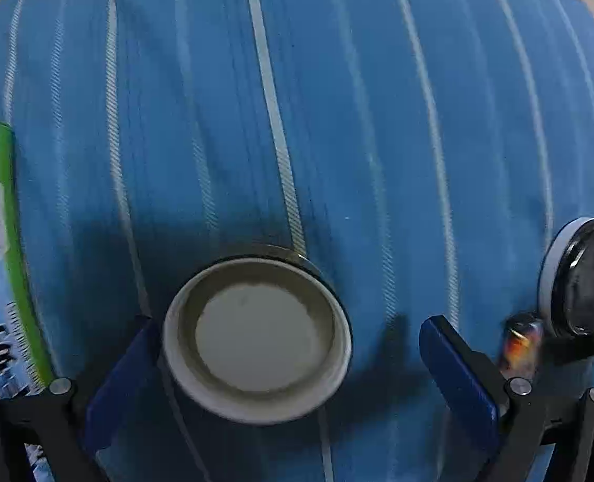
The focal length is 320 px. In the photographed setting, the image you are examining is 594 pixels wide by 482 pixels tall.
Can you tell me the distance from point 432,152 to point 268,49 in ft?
0.246

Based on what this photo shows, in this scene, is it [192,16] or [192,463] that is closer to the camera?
[192,16]

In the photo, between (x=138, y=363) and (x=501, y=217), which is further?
(x=501, y=217)

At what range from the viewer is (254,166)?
0.111 metres

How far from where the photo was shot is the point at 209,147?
0.356ft

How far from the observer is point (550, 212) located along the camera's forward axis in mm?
122

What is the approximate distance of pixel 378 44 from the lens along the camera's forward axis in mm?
107

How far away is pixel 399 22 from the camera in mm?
105

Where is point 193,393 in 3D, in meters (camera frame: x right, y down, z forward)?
(-0.035, 0.053, 0.098)

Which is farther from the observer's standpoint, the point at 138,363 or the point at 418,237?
the point at 418,237

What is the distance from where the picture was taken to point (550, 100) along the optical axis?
11.4cm

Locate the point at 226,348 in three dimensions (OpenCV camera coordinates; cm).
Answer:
(-2.4, 3.7, 10.2)

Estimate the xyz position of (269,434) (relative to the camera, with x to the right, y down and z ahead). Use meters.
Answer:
(-0.012, 0.090, 0.127)

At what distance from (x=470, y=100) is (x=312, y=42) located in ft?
0.232

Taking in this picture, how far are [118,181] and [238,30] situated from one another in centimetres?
7.5

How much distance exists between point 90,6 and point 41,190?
0.293 feet

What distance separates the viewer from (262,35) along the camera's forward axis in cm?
10.3

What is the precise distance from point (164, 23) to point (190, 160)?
0.061m

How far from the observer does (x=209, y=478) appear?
13.1 cm

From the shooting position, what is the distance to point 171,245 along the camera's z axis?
0.113 m

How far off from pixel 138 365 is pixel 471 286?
0.133 metres
